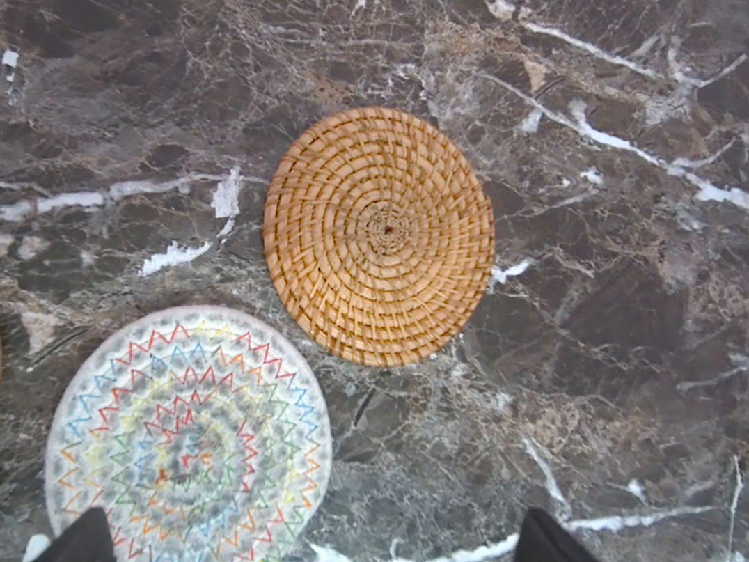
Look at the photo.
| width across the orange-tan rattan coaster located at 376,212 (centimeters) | 11 |
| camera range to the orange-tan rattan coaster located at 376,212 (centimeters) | 21 |
